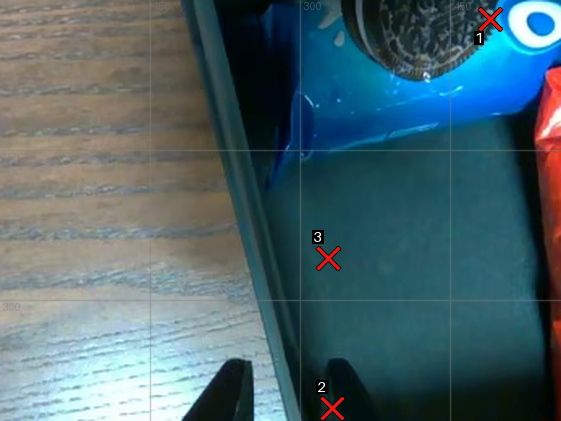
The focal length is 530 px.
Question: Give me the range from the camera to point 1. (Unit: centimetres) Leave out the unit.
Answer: 12.8

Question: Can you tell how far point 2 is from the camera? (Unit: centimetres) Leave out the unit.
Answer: 7.7

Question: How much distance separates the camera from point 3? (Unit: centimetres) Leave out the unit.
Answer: 16.8

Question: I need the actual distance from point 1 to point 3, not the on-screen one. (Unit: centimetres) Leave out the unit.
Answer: 8.3

